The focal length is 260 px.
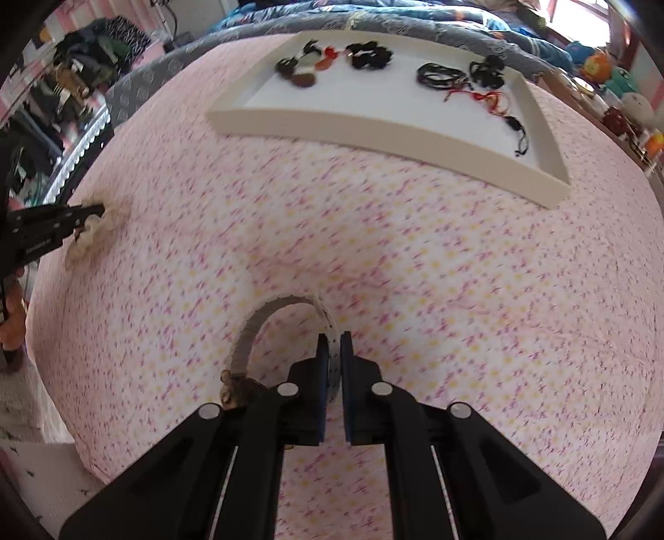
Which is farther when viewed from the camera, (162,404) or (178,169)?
(178,169)

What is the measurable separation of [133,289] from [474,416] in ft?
0.776

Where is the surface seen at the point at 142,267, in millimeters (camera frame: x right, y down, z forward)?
(-161, -5, 173)

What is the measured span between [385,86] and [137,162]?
0.311 meters

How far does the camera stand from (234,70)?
283 mm

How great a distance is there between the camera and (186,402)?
0.134 metres

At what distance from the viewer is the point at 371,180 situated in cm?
17.8

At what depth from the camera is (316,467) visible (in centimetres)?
11.7

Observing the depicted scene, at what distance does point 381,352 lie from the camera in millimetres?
138

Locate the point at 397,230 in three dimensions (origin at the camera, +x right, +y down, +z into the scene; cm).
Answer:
(4.2, -2.8, 16.3)

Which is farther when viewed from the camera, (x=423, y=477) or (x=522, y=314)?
(x=522, y=314)

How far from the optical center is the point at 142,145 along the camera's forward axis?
0.793ft

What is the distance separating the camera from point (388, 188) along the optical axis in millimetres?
174

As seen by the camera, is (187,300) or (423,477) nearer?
(423,477)

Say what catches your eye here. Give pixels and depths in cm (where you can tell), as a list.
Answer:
- grey band bracelet [262, 316]
- white tray [373, 128]: 16.3 cm

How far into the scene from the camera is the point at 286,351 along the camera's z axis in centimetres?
14.2

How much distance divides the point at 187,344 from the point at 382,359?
0.413 ft

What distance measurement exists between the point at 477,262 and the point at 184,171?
26.3 centimetres
